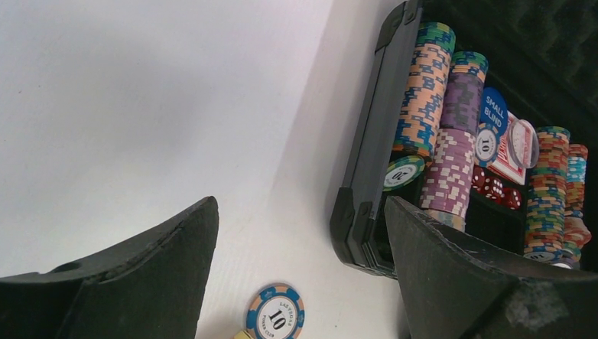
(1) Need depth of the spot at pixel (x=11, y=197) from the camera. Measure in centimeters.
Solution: It's roughly 15.6 centimeters from the lens.
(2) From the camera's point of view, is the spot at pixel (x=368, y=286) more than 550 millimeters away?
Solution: No.
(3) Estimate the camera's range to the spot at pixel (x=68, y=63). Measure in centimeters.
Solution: 17.1 centimeters.
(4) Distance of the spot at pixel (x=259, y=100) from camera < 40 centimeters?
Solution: Yes.
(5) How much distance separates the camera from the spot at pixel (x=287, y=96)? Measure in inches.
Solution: About 9.2 inches.
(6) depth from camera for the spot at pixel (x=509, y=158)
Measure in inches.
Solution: 12.4 inches from the camera.
